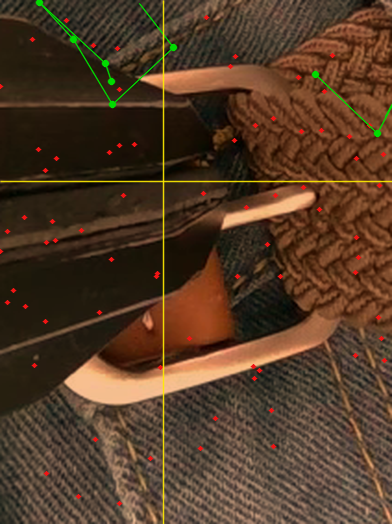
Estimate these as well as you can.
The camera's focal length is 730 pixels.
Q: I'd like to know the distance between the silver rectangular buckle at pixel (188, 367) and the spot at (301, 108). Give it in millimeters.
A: 34
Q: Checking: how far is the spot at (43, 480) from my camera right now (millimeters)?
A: 96
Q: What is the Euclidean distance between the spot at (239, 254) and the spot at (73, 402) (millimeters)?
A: 28
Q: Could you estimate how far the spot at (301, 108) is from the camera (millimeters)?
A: 87
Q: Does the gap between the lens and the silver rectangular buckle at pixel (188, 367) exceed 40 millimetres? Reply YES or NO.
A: YES
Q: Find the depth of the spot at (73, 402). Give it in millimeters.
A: 96
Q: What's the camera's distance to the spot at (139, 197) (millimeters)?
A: 72
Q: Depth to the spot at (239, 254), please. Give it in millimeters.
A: 101
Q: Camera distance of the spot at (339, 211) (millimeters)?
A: 88
